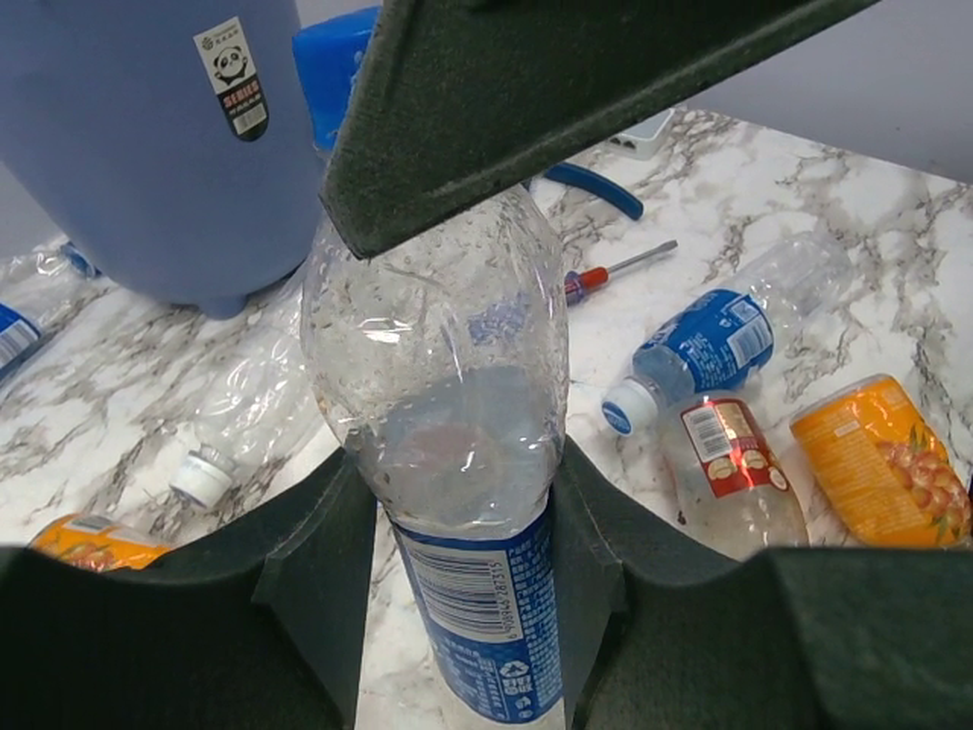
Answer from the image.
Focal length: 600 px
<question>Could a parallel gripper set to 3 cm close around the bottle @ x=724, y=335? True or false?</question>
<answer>false</answer>
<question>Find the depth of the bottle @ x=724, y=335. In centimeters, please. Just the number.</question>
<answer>37.1</answer>
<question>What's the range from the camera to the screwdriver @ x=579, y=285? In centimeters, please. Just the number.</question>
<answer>46.1</answer>
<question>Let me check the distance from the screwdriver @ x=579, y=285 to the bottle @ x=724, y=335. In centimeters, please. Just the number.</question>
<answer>12.6</answer>
